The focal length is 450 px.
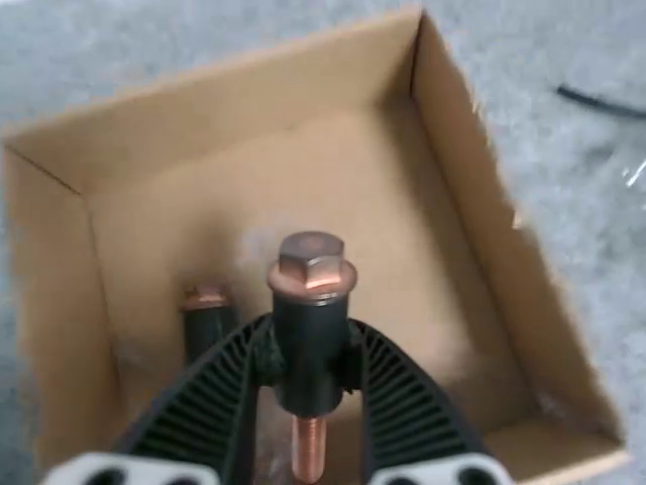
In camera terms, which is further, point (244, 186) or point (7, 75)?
point (7, 75)

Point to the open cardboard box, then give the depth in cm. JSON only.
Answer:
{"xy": [252, 111], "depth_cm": 18.6}

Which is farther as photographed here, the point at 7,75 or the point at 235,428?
the point at 7,75

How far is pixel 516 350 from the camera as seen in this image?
0.575ft

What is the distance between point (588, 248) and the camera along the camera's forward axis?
185 mm

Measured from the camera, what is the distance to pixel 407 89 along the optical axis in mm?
208

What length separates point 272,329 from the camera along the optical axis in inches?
4.52

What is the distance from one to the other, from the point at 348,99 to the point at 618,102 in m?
0.12

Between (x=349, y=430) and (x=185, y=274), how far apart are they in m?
0.09

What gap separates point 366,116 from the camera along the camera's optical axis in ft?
0.69

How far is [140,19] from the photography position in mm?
235

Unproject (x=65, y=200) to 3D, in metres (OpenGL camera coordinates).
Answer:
(-0.110, 0.017, -0.186)

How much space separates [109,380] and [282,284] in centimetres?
10.9

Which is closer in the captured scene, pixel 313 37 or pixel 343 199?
pixel 313 37

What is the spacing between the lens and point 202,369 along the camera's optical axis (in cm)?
9.9

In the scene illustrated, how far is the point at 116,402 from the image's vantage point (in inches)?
6.81

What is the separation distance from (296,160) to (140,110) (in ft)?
0.22

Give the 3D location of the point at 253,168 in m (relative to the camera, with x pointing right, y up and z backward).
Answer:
(-0.037, 0.033, -0.204)
